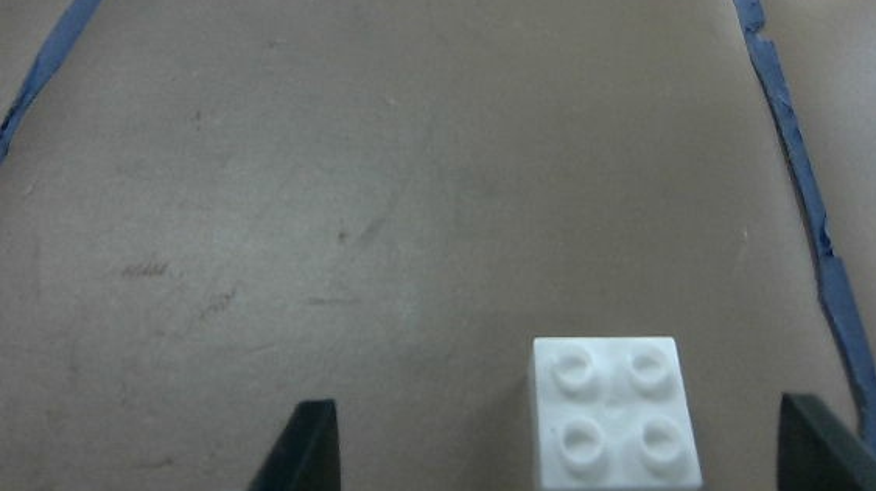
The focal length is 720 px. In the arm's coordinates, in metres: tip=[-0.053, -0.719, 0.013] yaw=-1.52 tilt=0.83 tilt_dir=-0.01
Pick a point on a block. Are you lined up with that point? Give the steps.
Block: pixel (613, 442)
Going straight down, the gripper lands at: (555, 420)
Error right in the image ≈ 0.009 m
Error up in the image ≈ -0.009 m
Image right, in the arm's axes = (cos(yaw), sin(yaw)) = (cos(-1.52), sin(-1.52)) = (0.051, -0.999)
Image up, in the arm's axes = (-sin(yaw), cos(yaw)) = (0.999, 0.051)
Move = error right × image right + error up × image up = 0.009 × (0.051, -0.999) + (-0.009) × (0.999, 0.051) = (-0.009, -0.009) m
New position = tip + move = (-0.053, -0.719) + (-0.009, -0.009) = (-0.062, -0.728) m
Distance to move = √((-0.009)² + (-0.009)²) = 0.013 m
Lined up (within 0.02 m)? 0.013 < 0.02, so yes
